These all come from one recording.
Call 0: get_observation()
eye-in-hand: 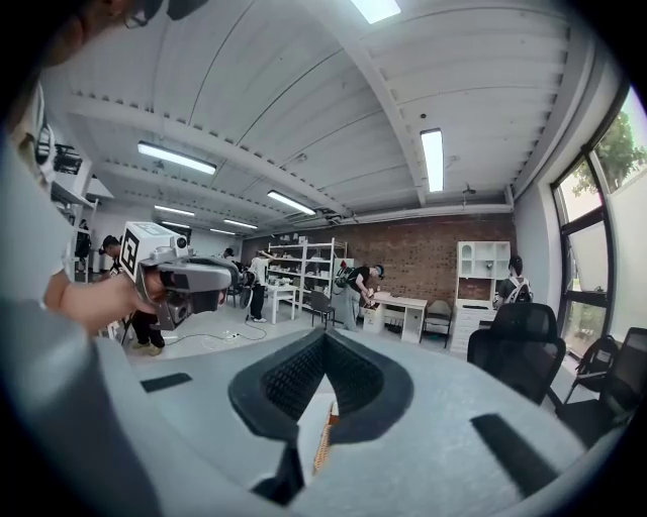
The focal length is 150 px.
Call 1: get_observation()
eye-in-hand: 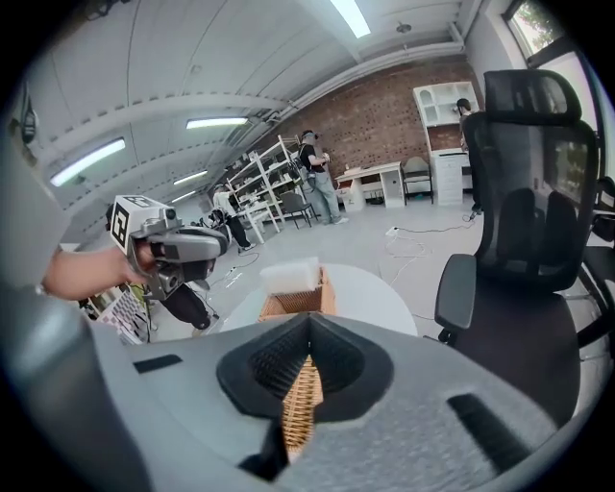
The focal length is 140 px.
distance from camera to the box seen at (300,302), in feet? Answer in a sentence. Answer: The camera is 1.0 feet from the box seen at (300,302).
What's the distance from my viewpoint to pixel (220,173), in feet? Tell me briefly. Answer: Close to 17.0 feet.
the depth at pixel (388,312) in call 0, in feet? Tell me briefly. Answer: Somewhere near 10.3 feet.
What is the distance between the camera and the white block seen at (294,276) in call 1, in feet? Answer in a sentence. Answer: The camera is 0.8 feet from the white block seen at (294,276) in call 1.
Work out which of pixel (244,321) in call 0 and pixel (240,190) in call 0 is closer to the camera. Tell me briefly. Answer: Pixel (244,321) in call 0.
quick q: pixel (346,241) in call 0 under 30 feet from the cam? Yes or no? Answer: yes
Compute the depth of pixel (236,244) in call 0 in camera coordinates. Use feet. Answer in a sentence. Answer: I'd say 19.0 feet.
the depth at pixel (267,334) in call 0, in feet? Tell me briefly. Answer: 8.1 feet.
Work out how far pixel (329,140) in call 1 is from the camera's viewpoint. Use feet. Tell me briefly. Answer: Estimated at 9.3 feet.
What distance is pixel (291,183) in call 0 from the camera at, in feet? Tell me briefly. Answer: About 8.8 feet from the camera.
